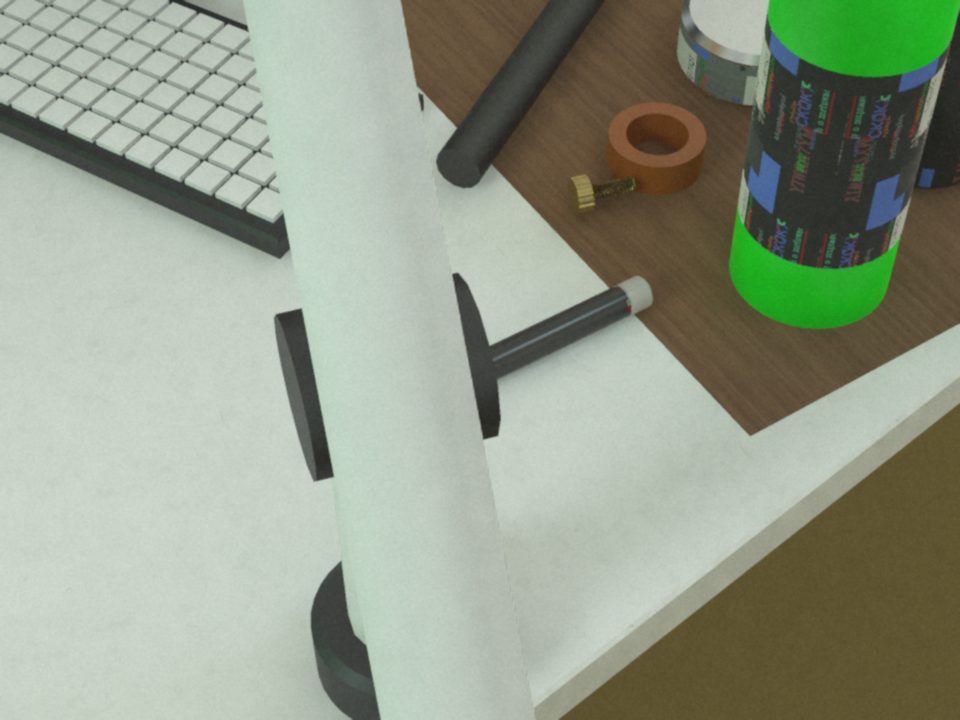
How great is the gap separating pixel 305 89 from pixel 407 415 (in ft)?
0.295

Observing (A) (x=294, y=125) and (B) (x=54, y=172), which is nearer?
(A) (x=294, y=125)

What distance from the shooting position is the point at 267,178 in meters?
0.818

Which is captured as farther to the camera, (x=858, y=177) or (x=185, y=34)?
(x=185, y=34)

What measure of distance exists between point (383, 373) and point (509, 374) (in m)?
0.323

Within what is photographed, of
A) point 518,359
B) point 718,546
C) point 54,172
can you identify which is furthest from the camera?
point 54,172

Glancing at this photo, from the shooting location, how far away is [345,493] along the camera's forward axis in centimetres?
44.7

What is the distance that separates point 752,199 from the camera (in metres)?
0.743

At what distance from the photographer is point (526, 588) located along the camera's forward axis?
0.679m

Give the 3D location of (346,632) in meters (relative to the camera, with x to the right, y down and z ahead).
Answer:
(-0.051, 0.103, 0.625)

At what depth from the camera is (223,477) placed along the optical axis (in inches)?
28.25

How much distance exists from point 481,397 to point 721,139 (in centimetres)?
39.3

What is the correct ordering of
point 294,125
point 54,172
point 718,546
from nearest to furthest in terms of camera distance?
point 294,125 < point 718,546 < point 54,172

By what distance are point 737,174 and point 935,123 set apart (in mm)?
101

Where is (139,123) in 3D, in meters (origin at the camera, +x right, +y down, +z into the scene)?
(-0.175, -0.121, 0.846)

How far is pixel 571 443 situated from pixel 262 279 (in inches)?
6.99

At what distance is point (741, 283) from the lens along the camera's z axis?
2.564ft

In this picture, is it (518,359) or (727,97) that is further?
(727,97)

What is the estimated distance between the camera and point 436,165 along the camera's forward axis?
0.849m

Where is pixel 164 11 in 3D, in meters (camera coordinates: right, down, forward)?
(-0.174, -0.192, 0.908)

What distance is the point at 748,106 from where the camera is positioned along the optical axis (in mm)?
873

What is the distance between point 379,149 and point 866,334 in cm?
39.6

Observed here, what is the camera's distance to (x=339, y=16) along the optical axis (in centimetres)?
43.2
